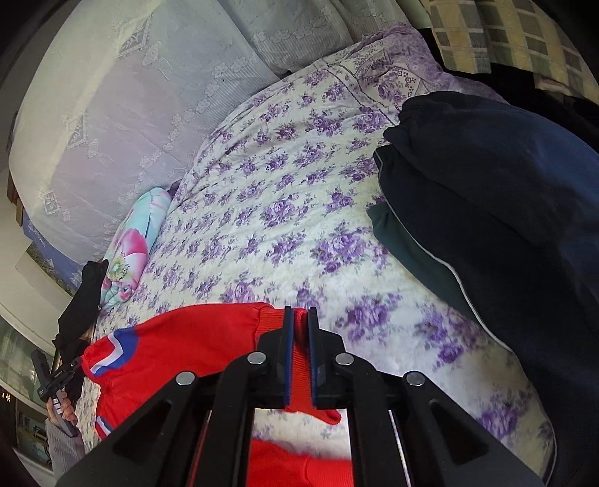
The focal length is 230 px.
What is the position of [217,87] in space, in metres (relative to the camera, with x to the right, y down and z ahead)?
(-0.239, -0.479, 0.496)

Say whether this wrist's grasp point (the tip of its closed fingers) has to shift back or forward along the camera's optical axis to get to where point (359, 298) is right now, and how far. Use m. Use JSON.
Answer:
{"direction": "forward", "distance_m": 0.094}

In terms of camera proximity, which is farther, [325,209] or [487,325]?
[325,209]

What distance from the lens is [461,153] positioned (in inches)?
6.12

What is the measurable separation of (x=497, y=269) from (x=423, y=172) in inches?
4.78

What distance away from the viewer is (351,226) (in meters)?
0.287

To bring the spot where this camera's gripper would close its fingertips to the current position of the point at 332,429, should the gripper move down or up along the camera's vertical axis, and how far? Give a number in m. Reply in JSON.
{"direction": "down", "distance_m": 0.110}

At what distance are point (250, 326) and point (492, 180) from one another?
218mm

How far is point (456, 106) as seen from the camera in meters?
0.173

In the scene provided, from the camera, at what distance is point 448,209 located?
0.173m

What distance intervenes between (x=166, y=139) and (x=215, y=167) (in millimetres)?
251

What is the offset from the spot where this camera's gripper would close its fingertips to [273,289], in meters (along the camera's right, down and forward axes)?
(-0.037, 0.007, 0.165)

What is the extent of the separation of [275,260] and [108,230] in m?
1.085

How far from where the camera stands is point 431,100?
0.212 meters

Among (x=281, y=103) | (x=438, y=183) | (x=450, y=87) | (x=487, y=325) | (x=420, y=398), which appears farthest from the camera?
(x=281, y=103)

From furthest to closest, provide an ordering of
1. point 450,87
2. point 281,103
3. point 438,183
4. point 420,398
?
point 281,103 → point 450,87 → point 438,183 → point 420,398

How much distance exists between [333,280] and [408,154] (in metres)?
0.168

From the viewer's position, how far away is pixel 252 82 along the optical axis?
1.654 ft

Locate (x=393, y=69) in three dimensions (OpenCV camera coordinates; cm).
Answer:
(21.0, -42.2, 36.5)

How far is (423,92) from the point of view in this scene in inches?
13.48

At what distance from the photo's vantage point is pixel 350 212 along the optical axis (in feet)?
0.994

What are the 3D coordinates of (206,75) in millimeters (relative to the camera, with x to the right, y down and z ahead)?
(-268, -510, 464)

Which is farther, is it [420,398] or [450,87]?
[450,87]

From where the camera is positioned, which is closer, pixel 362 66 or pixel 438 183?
pixel 438 183

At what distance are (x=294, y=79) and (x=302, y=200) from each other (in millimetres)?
402

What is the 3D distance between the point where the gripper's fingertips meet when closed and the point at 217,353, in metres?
0.094

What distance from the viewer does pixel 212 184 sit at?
0.620 metres
